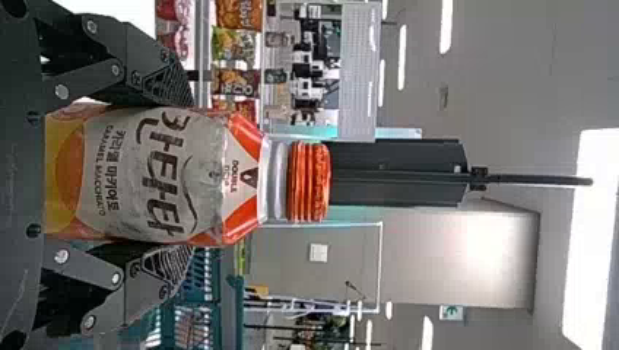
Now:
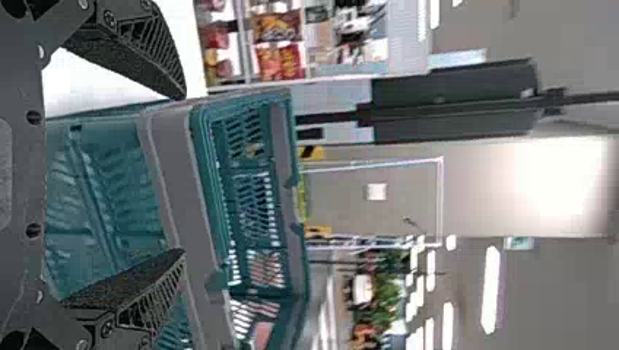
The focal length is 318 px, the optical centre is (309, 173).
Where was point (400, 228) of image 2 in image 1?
[341, 292]
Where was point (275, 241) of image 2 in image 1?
[208, 294]
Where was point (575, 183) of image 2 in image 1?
[498, 255]
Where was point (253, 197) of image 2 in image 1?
hidden
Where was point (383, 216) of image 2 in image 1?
[324, 279]
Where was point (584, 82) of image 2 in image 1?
[501, 166]
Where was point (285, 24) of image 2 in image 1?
[244, 80]
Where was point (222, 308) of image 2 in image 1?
out of view
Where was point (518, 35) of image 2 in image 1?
[449, 121]
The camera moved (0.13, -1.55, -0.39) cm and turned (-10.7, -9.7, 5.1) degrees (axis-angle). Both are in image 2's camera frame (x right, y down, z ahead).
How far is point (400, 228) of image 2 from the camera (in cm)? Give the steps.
Match in image 1: (341, 292)
Lens distortion: small
Without the rotation = (341, 292) rotated by (10.7, 9.7, -5.1) degrees = (402, 225)
Shift in y = 225 - 228 = -3 px, too small to triangulate
Estimated depth ≈ 235.5 cm
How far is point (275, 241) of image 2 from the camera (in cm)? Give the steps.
Match in image 1: (208, 294)
Lens distortion: small
Without the rotation = (208, 294) rotated by (10.7, 9.7, -5.1) degrees = (276, 232)
Shift in y = 232 - 241 = -9 px, too small to triangulate
Estimated depth ≈ 64.7 cm
